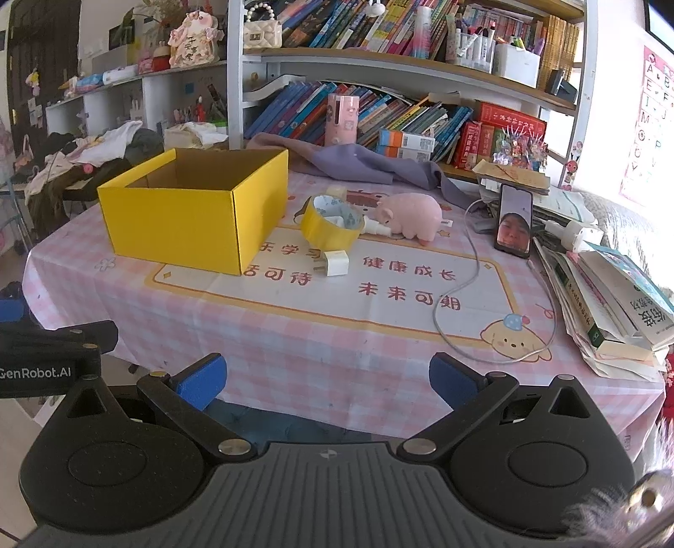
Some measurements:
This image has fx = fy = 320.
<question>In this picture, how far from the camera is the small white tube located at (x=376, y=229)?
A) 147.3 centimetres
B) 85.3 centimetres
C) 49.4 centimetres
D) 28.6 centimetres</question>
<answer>C</answer>
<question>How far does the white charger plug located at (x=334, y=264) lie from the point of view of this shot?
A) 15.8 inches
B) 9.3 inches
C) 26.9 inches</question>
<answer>A</answer>
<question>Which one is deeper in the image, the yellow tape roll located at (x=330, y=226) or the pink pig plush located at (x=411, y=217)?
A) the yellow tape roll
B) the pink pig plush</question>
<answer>B</answer>
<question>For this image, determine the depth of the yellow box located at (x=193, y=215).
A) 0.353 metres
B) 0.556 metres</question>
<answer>A</answer>
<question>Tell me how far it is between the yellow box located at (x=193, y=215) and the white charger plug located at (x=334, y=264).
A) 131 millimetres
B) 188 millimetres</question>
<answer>B</answer>
